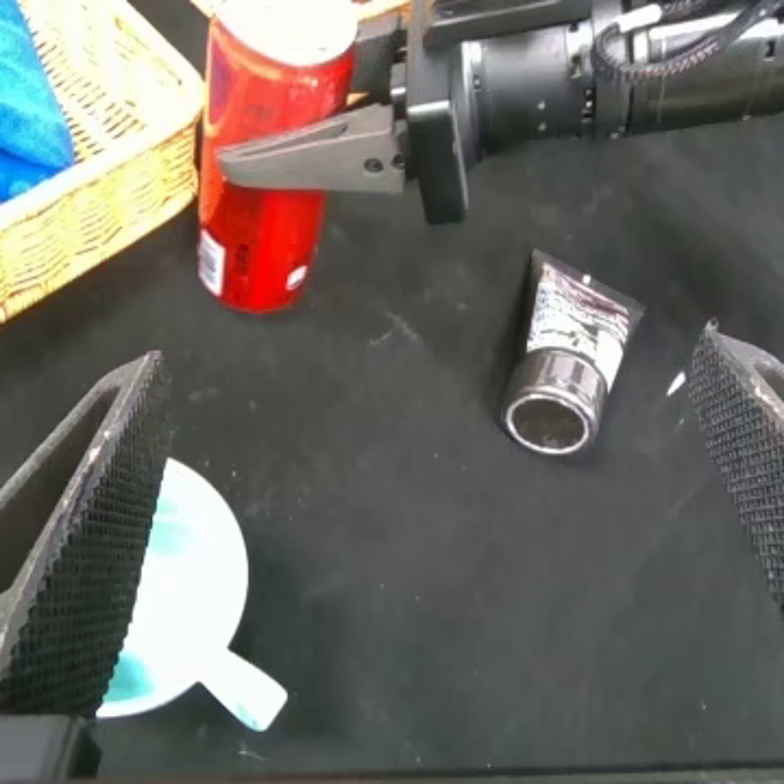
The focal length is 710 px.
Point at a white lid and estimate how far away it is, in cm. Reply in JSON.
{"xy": [297, 31], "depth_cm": 25.4}
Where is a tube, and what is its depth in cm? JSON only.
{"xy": [584, 316], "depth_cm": 38.6}
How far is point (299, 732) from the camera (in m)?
0.283
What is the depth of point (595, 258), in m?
0.444
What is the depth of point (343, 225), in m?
0.407
